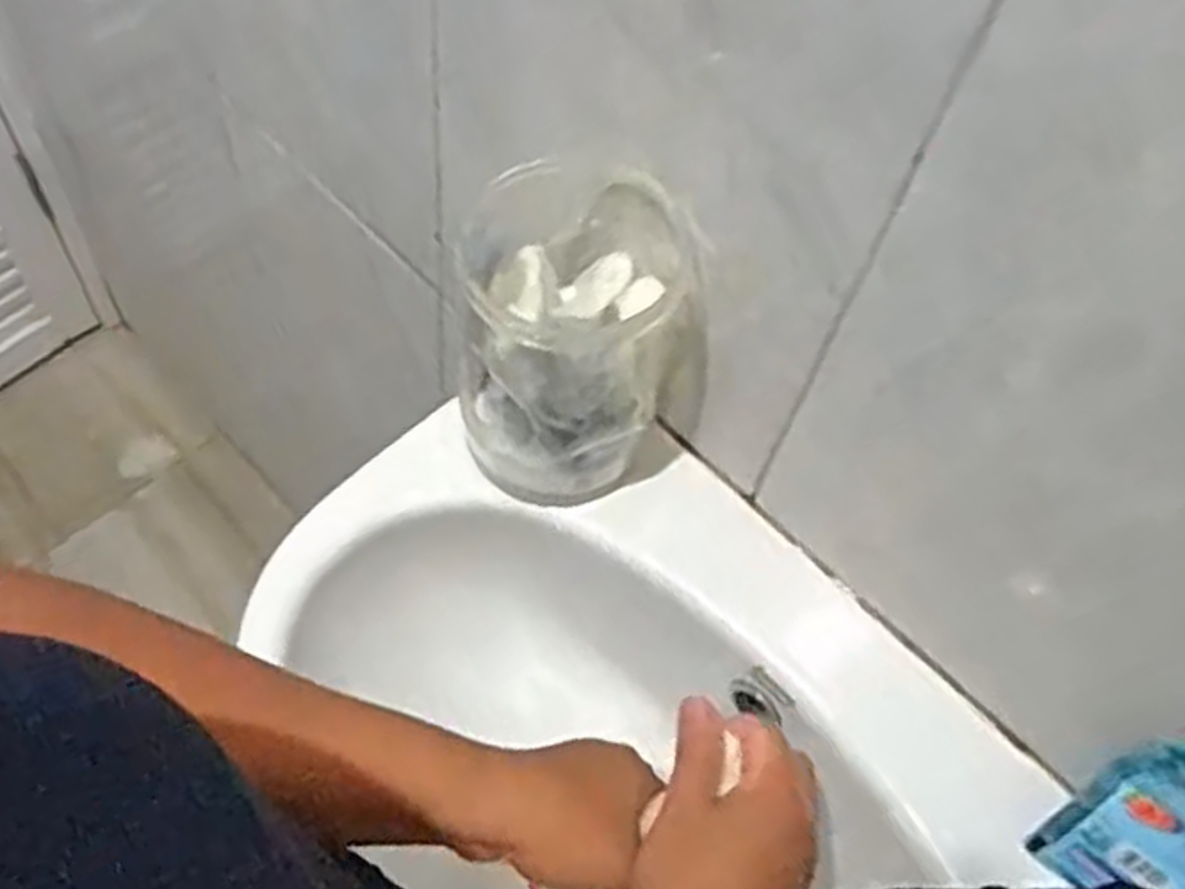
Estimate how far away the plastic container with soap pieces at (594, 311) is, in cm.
53.4
